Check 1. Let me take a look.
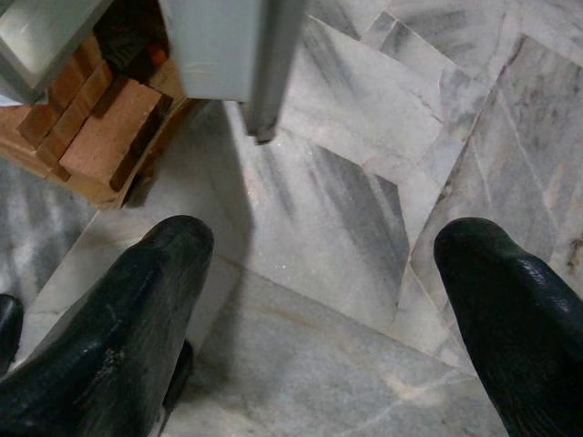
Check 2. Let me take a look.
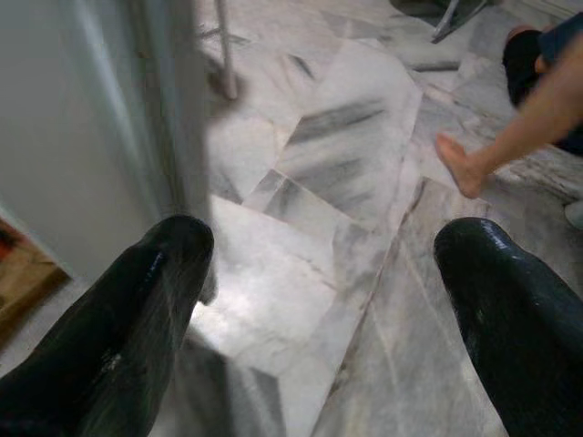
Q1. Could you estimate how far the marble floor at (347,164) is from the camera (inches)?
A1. 39.6 inches.

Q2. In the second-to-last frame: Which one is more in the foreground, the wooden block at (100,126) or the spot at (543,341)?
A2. The spot at (543,341).

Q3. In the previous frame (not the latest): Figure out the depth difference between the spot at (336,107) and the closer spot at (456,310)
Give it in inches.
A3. 30.3 inches.

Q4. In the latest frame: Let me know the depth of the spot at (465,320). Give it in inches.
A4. 3.4 inches.

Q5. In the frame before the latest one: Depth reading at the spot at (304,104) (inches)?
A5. 33.5 inches.

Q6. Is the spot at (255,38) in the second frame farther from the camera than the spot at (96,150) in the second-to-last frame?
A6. Yes.

